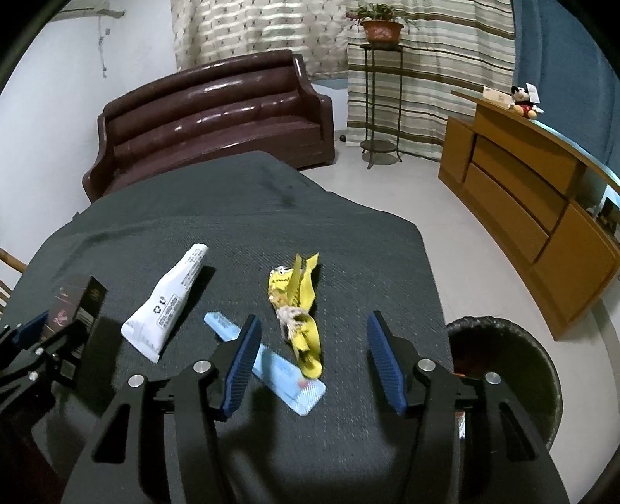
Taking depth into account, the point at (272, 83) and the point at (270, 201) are 187.1 centimetres apart.
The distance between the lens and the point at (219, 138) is 141.9 centimetres.
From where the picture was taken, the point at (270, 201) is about 29.8 centimetres away.
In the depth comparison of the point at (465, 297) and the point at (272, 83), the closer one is the point at (465, 297).
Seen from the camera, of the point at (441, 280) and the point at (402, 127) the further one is the point at (402, 127).
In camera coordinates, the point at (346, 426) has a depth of 10.4 centimetres.
